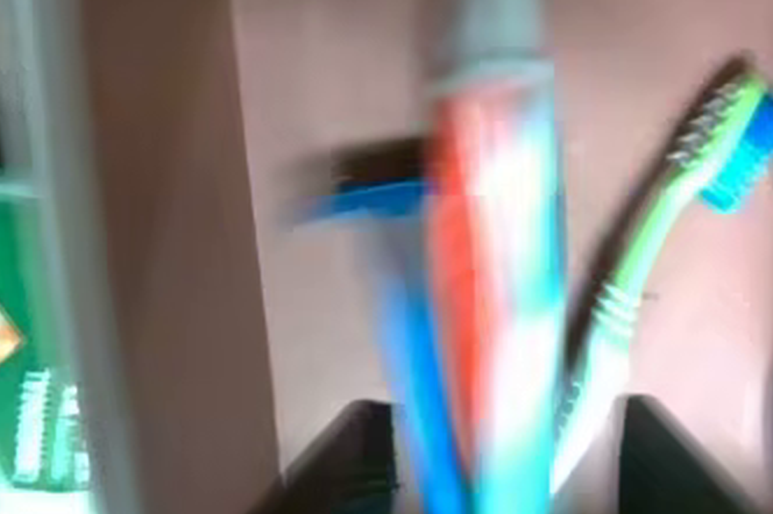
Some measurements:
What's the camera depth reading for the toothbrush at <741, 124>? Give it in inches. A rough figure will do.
7 inches.
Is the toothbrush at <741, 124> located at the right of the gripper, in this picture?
Yes.
